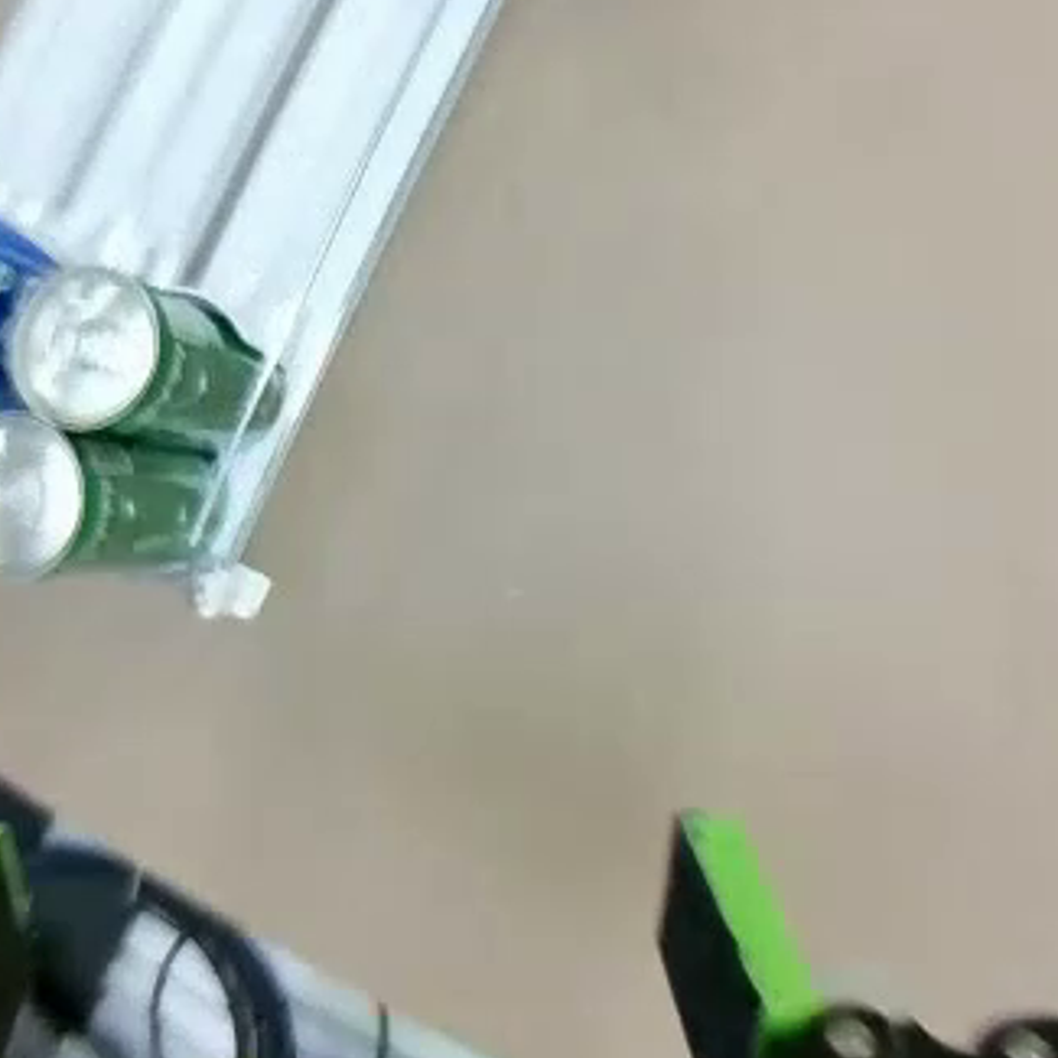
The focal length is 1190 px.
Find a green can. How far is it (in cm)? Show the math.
Location: (112, 353)
Edge pixels: (134, 437), (157, 289)
Size in pixels = √((157 - 134)² + (437 - 289)²) = 150 px
True size ≈ 4.9 cm
Depth = focal length · true size / size in pixels = 1190 · 4.9 / 150 = 38.9 cm
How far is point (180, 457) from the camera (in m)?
0.439
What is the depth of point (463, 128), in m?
0.479
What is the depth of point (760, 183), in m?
0.449
